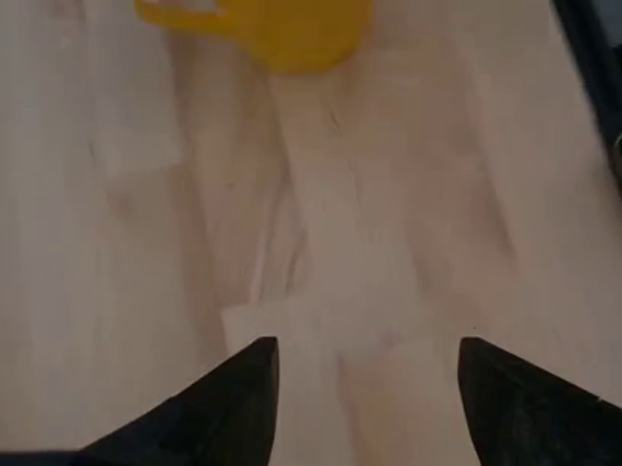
forward distance from the gripper tips along the approach axis to the handle at x=205, y=22: 14.9 cm
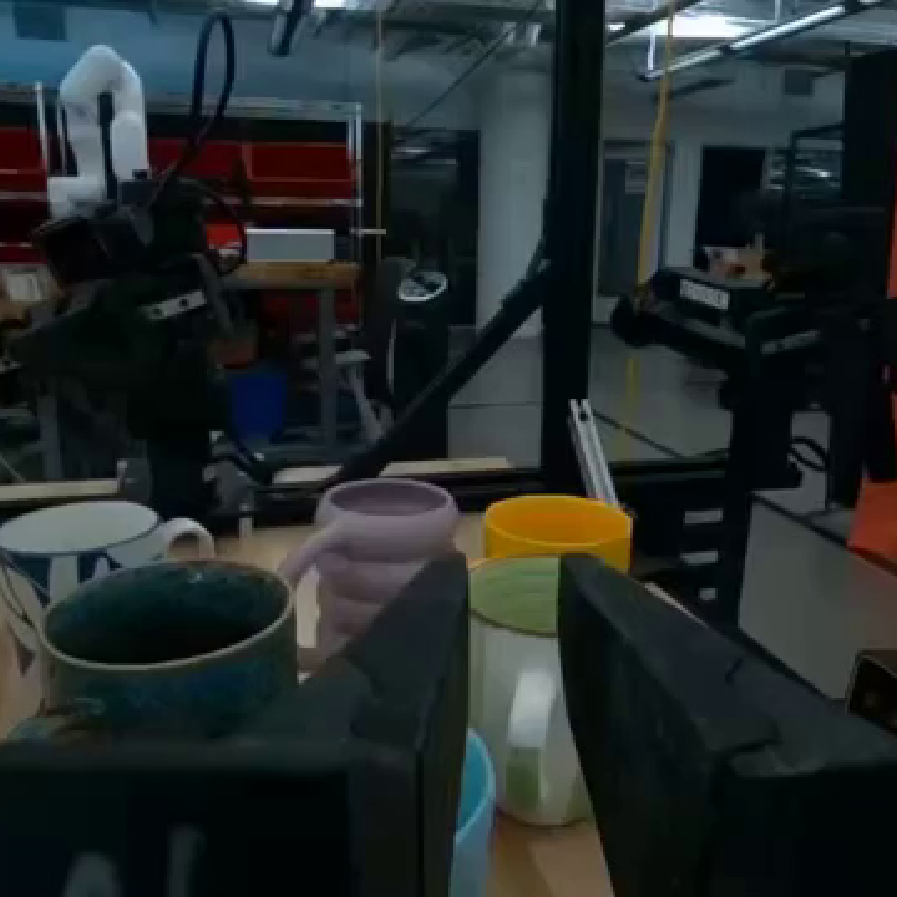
forward distance from the gripper tips along the approach axis to the purple ribbed mug at x=414, y=531: 31.8 cm
